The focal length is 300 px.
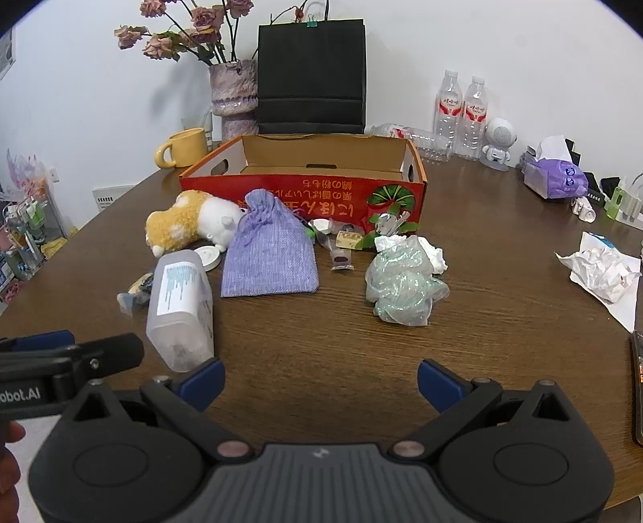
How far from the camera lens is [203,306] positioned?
0.734 ft

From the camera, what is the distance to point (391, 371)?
217 mm

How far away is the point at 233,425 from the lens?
182 mm

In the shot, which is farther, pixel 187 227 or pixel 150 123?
pixel 150 123

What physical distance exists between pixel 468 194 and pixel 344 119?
0.332m

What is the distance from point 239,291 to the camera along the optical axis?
28.4 centimetres

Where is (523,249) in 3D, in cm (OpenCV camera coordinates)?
(28.4, -2.4, 35.4)

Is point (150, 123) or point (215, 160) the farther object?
point (150, 123)

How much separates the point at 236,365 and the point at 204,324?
43 mm

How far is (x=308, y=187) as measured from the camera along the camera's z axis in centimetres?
36.0

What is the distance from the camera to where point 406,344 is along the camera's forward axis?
23.8cm

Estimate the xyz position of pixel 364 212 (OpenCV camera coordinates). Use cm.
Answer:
(5.3, -6.1, 36.7)

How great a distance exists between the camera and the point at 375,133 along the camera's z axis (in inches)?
27.38

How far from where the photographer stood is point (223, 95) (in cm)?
64.9

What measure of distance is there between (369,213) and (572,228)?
17.04 inches

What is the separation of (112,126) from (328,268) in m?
1.156

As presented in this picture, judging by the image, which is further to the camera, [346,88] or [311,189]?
[346,88]
